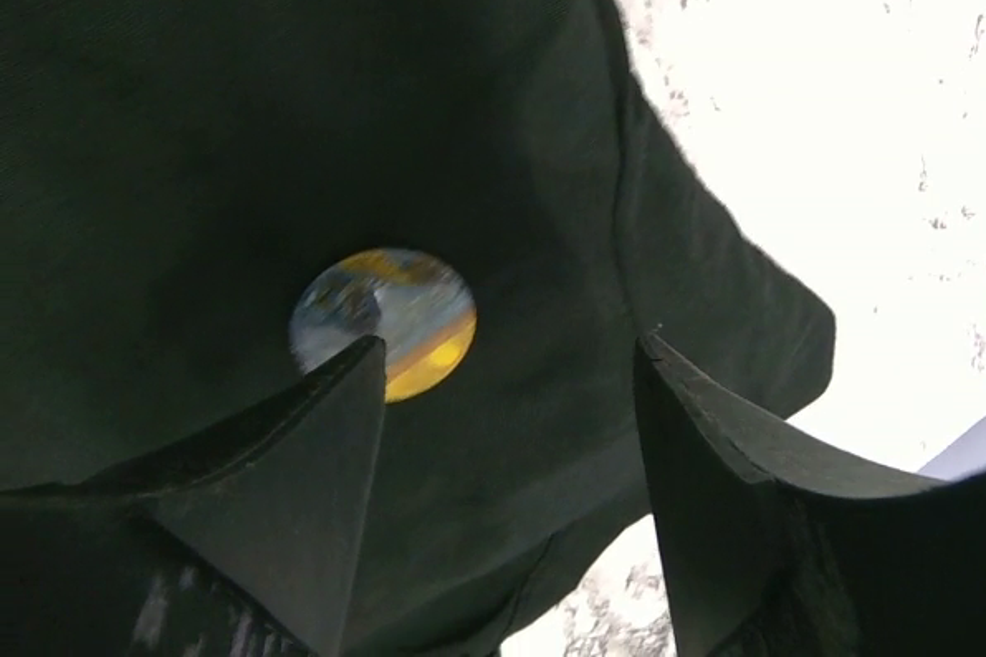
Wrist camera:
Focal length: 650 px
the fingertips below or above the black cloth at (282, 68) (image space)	Below
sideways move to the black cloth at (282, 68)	Left by 4.1 cm
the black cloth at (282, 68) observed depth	12.0 cm
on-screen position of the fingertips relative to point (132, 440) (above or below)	Above
